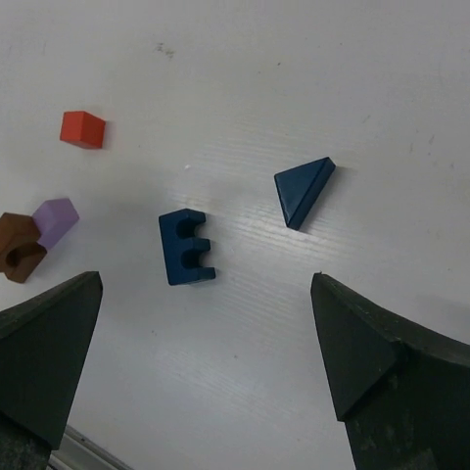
### If a box is put right beside the blue triangle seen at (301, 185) on its right-hand side in the picture, is it horizontally closer to the brown arch block seen at (11, 252) than the blue triangle is?
Options: no | yes
no

### Which side of the blue block seen at (183, 249) would I tap, right or left as seen in the image, to move it closer to the blue triangle?
Options: right | left
left

### Which wording, closer to or farther from, turns 'the brown arch block seen at (11, 252) is ___ the lens than the blue triangle' into an incorrect statement?
Options: closer to | farther from
closer to

### Which of the gripper's sides, left or right, faces away from the brown arch block seen at (11, 252) from the wrist camera's view?
Options: right | left
right

### Consider two claims. First: the blue triangle is farther from the lens than the brown arch block seen at (11, 252). Second: the brown arch block seen at (11, 252) is farther from the lens than the blue triangle. Which one is correct, the first claim or the second claim?
Options: the first claim | the second claim
the second claim

